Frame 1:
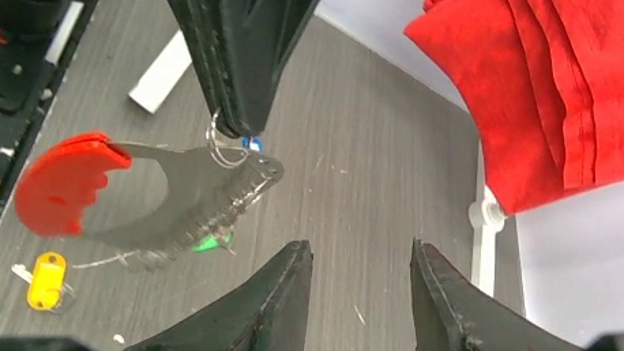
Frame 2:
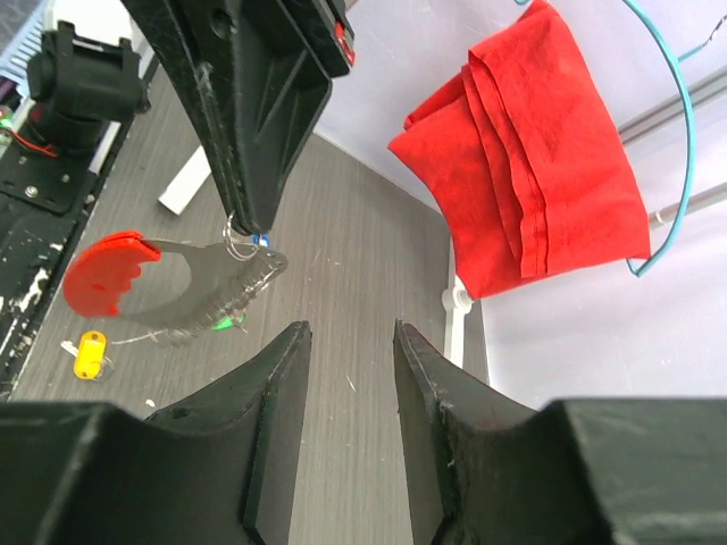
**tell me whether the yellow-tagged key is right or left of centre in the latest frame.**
Left

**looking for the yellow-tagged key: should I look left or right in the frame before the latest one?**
Left

